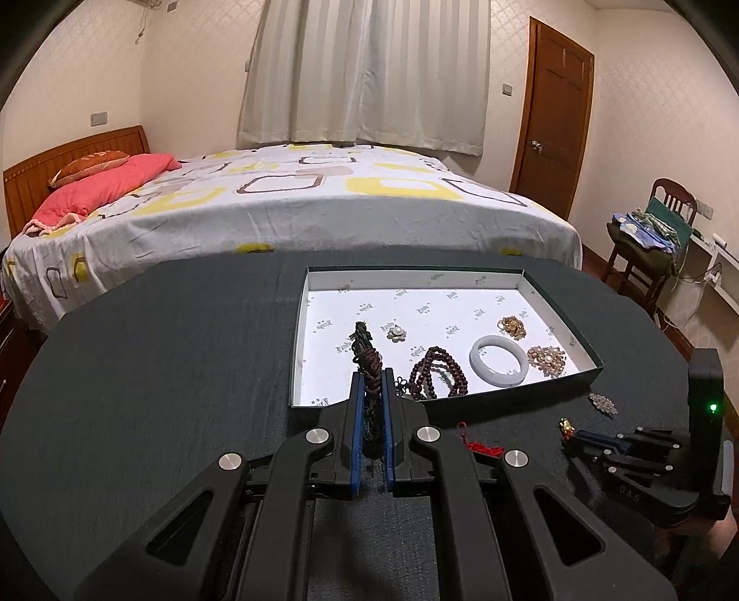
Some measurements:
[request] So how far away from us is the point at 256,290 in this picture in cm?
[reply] 39.2 cm
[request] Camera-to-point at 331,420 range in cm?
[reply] 8.7 cm
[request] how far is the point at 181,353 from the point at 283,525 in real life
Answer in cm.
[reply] 30.4 cm
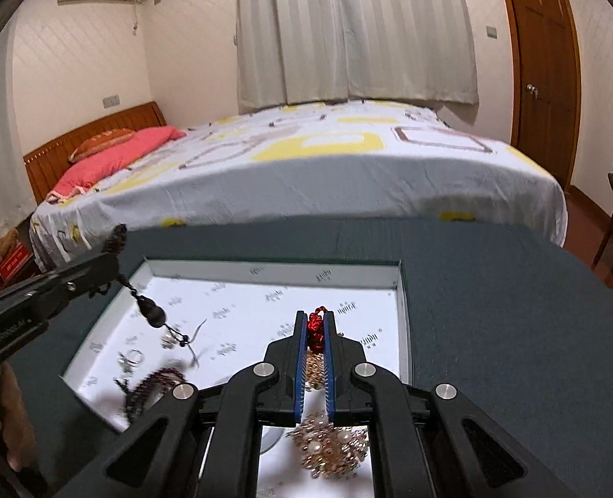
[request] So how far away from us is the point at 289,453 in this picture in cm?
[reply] 13.6 cm
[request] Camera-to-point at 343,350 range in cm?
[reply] 9.2 cm
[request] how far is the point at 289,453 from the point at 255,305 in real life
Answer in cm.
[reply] 15.3 cm
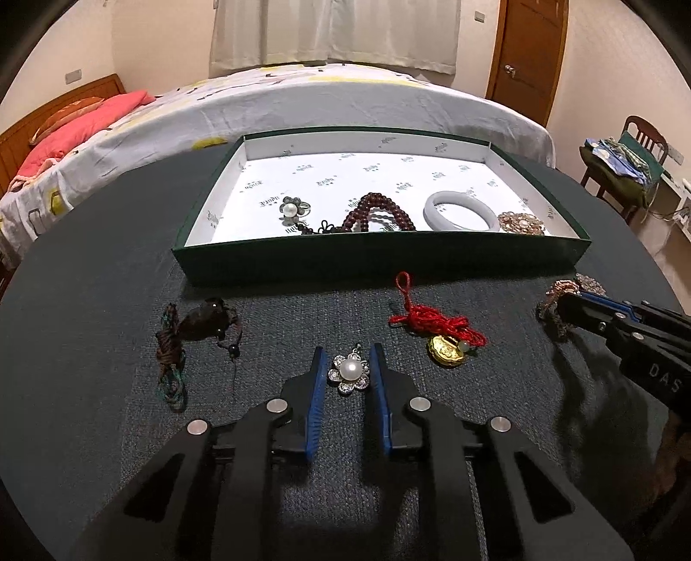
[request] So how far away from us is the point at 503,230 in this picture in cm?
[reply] 21.0 cm
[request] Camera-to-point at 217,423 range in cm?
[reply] 10.5 cm
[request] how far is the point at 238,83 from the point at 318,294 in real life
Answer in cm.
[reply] 92.3 cm
